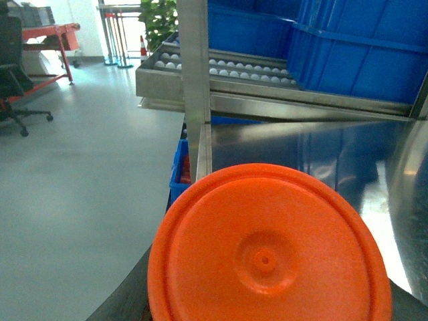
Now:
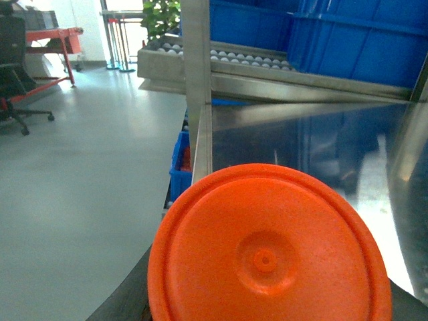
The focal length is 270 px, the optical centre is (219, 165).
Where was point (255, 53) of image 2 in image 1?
[255, 60]
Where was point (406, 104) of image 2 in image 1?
[405, 121]
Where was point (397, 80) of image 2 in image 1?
[397, 95]
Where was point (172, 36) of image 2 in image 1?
[170, 45]
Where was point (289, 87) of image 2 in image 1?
[289, 105]
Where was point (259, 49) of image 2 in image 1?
[259, 56]
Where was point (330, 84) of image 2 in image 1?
[329, 101]
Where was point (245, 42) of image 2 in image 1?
[245, 49]
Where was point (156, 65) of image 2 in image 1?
[155, 84]
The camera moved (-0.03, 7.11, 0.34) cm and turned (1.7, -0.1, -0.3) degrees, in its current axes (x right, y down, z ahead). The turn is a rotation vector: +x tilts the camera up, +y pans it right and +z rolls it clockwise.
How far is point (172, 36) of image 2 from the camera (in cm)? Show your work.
In image 1: (170, 45)
Lens distortion: small
Without the rotation = (170, 45) rotated by (-1.7, 0.1, 0.3) degrees = (172, 54)
Shift in y = 54 − 36 = 18 px
Pixels from centre = 54 − 165 = -111 px
Depth = (focal length × move down − pixels from centre × move ahead) ÷ shift = (270 × 7.11 − (-111) × 0.34) ÷ 18 = (1919.7 − (-37.74)) ÷ 18 = 1957.44 ÷ 18 = 108.7 cm
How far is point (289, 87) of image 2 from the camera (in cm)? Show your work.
In image 1: (289, 105)
Lens distortion: small
Without the rotation = (289, 105) rotated by (-1.7, 0.1, 0.3) degrees = (289, 114)
Shift in y = 114 − 87 = 27 px
Pixels from centre = 114 − 165 = -51 px
Depth = (focal length × move down − pixels from centre × move ahead) ÷ shift = (270 × 7.11 − (-51) × 0.34) ÷ 27 = (1919.7 − (-17.34)) ÷ 27 = 1937.04 ÷ 27 = 71.7 cm
